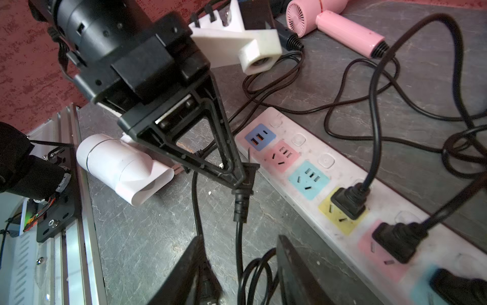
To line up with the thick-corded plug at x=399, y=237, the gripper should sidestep right.
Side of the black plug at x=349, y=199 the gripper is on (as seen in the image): left
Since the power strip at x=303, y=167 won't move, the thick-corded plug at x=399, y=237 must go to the left in the image to meet it.
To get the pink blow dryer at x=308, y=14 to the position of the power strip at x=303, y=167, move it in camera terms 60 millimetres left, 269 millimetres down and 133 millimetres back.
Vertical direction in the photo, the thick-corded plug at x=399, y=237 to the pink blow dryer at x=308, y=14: up.
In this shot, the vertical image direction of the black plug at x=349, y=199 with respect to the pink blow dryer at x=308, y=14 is down.
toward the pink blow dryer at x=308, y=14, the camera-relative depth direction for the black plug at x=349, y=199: farther
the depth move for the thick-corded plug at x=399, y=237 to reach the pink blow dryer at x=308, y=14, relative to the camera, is farther
